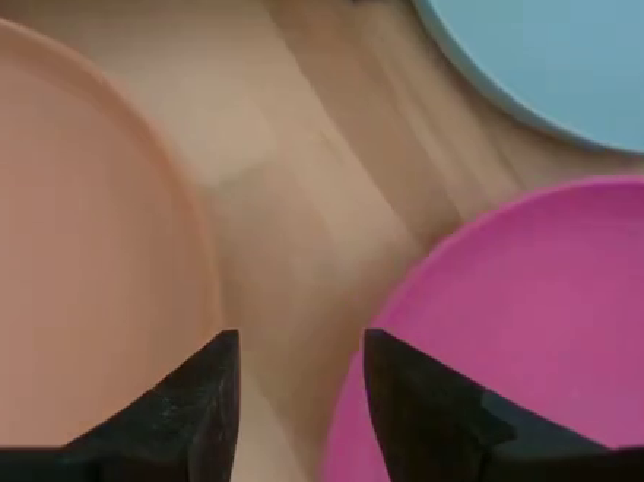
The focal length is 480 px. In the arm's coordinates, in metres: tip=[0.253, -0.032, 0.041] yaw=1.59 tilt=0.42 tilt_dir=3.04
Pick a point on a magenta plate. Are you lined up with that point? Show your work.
Magenta plate: pixel (565, 301)
Where the gripper would land: (286, 326)
Offset right in the picture ≈ 0.107 m
Offset up in the picture ≈ 0.009 m
Picture right, in the arm's axes = (cos(yaw), sin(yaw)) = (cos(1.59), sin(1.59)) = (-0.019, 1.000)
Picture up, in the arm's axes = (-sin(yaw), cos(yaw)) = (-1.000, -0.019)
Move = offset right * picture right + offset up * picture up = 0.107 * (-0.019, 1.000) + 0.009 * (-1.000, -0.019) = (-0.011, 0.107) m
New position = tip + move = (0.253, -0.032) + (-0.011, 0.107) = (0.242, 0.075) m
Length of the move = sqrt((-0.011)^2 + 0.107^2) = 0.108 m
Lined up (within 0.02 m)? 0.108 >= 0.02, so no
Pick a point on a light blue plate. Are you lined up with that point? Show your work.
Light blue plate: pixel (608, 70)
Where the gripper would land: (286, 326)
Offset right in the picture ≈ 0.127 m
Offset up in the picture ≈ 0.100 m
Picture right, in the arm's axes = (cos(yaw), sin(yaw)) = (cos(1.59), sin(1.59)) = (-0.019, 1.000)
Picture up, in the arm's axes = (-sin(yaw), cos(yaw)) = (-1.000, -0.019)
Move = offset right * picture right + offset up * picture up = 0.127 * (-0.019, 1.000) + 0.100 * (-1.000, -0.019) = (-0.102, 0.125) m
New position = tip + move = (0.253, -0.032) + (-0.102, 0.125) = (0.151, 0.093) m
Length of the move = sqrt((-0.102)^2 + 0.125^2) = 0.161 m
Lined up (within 0.02 m)? 0.161 >= 0.02, so no
